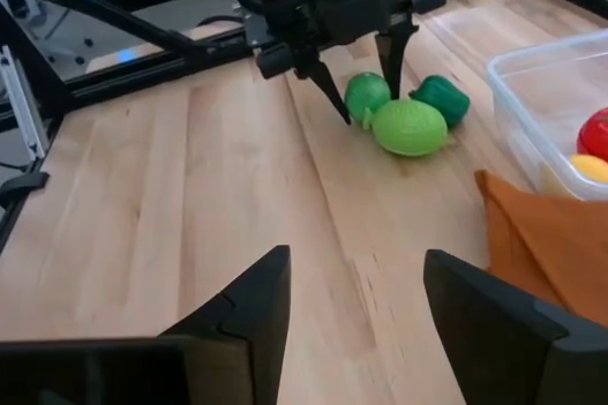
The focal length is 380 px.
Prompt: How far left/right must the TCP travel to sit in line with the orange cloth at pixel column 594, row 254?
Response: 5.5 in to the right.

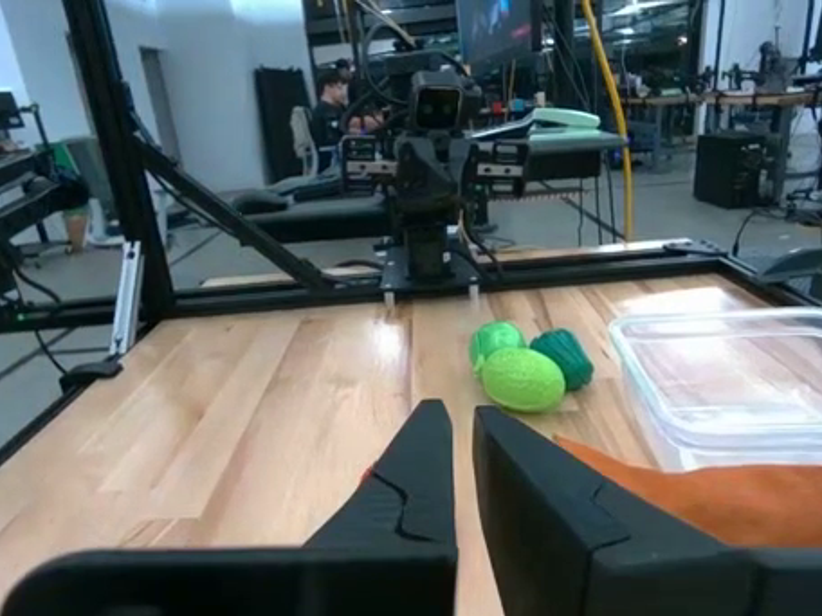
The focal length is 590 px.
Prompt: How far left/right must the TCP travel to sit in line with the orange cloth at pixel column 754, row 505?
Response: 6.0 in to the right.

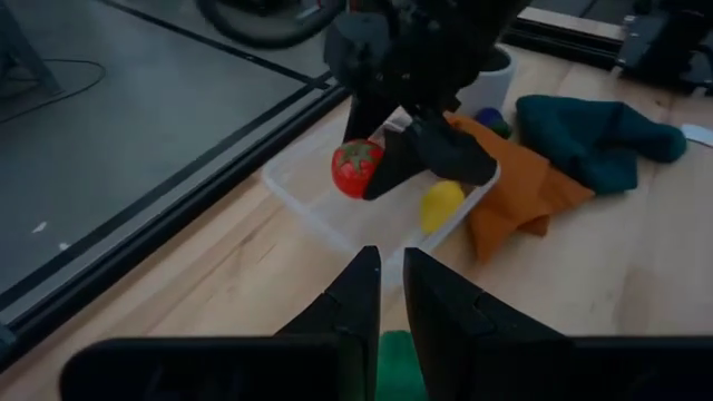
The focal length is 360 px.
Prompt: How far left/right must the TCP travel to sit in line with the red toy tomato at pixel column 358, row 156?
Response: 0.5 in to the left.

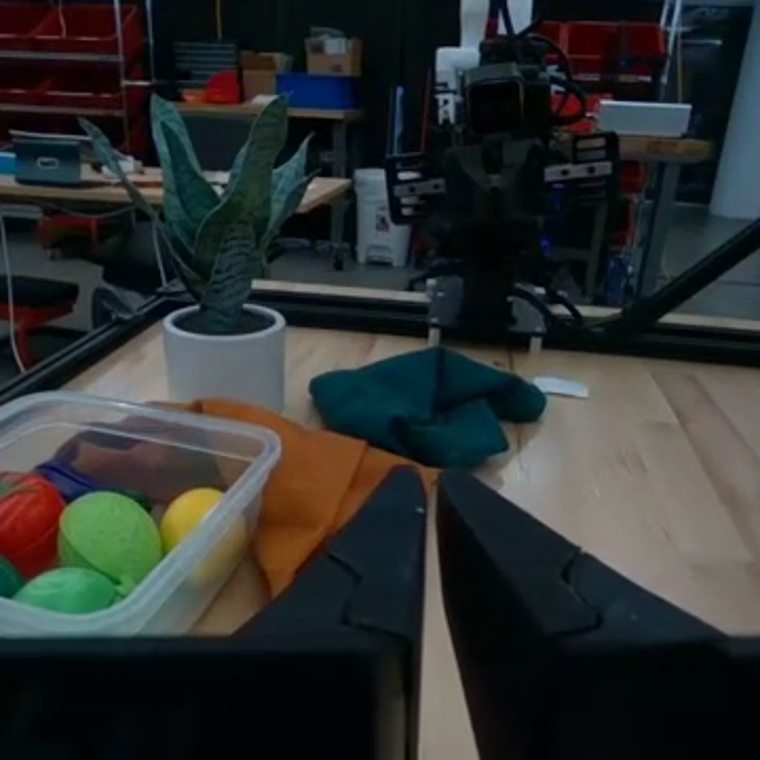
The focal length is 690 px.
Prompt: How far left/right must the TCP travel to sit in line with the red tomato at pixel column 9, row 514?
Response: 7.4 in to the left.

